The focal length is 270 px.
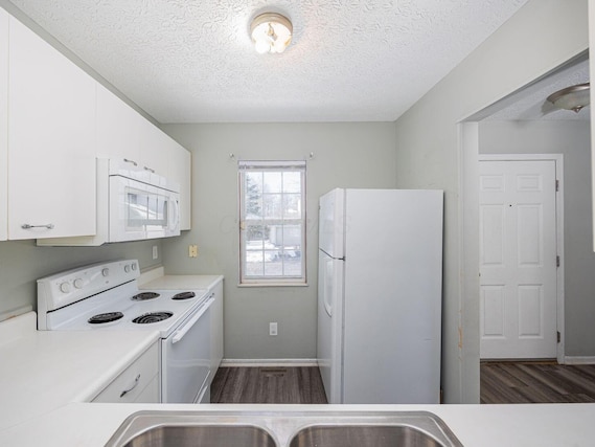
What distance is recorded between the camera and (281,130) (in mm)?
2804

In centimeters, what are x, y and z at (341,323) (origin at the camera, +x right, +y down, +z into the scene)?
(30, 71, 194)

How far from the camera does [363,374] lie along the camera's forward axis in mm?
1940

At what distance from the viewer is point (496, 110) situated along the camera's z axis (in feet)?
5.33

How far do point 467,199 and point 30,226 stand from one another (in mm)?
2262

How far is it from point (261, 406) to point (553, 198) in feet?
11.3

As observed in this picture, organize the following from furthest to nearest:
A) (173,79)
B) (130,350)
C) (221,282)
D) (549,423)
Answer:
(221,282), (173,79), (130,350), (549,423)

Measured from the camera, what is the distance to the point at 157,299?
193 cm

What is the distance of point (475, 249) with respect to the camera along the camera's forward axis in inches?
71.6

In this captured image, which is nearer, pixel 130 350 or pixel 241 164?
pixel 130 350

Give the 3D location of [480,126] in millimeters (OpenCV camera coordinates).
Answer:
(1859, -993, 2895)

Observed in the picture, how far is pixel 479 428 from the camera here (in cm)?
71

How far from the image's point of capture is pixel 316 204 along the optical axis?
9.26 ft

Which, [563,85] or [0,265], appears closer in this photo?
[0,265]

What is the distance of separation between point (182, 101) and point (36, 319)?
183cm

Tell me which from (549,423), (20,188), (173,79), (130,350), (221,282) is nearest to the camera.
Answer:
(549,423)

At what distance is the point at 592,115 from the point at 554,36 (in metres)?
0.98

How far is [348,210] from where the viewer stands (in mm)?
1927

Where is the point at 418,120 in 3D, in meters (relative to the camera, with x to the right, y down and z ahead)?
(1.02, -0.86, 2.37)

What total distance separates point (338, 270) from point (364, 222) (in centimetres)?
38

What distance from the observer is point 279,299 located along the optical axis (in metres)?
2.79

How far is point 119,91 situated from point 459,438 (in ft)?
9.02

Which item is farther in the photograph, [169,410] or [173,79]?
[173,79]
